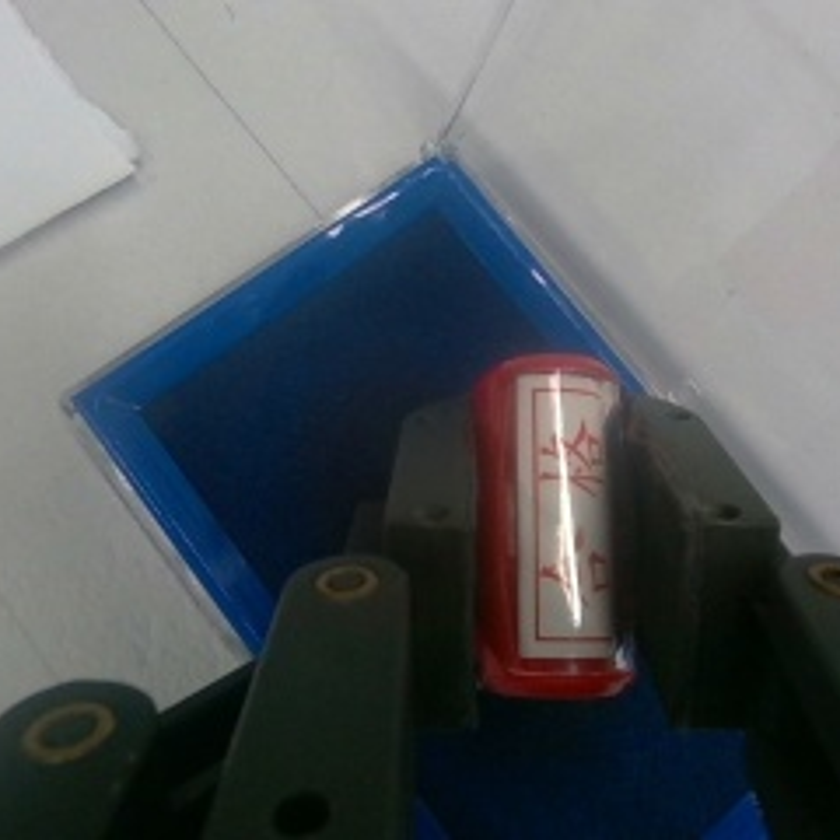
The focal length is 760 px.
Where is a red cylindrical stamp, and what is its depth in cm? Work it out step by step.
Pixel: (554, 656)
Edges: (547, 355), (557, 694)
Size in the image = sqrt((557 - 547)**2 + (694 - 355)**2) = 339 px
Real size ~ 4.1 cm
Depth = focal length * real size / size in the image = 760 * 4.1 / 339 = 9.2 cm
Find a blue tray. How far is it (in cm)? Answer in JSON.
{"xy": [246, 414], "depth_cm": 13.4}
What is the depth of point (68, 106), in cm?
16.0
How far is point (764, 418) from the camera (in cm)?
15.9
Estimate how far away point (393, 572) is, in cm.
7.2
